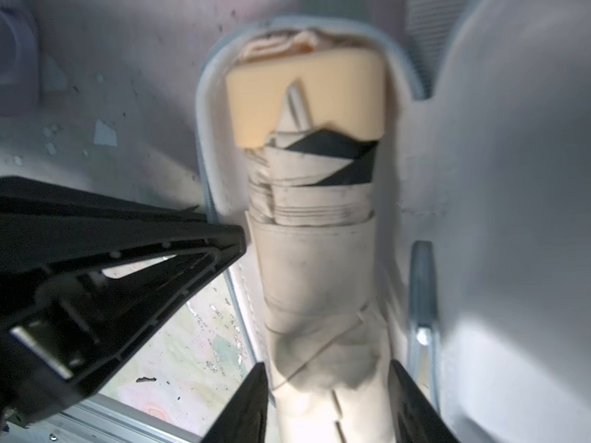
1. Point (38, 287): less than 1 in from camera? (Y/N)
N
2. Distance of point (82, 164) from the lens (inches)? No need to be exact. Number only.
6
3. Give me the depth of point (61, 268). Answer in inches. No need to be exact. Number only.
3
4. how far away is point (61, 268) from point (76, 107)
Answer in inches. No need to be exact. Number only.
4
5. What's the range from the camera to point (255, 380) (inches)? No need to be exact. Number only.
3
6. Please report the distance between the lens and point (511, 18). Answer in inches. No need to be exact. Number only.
3
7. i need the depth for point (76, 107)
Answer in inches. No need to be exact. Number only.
6
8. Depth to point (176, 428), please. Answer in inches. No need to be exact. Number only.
9
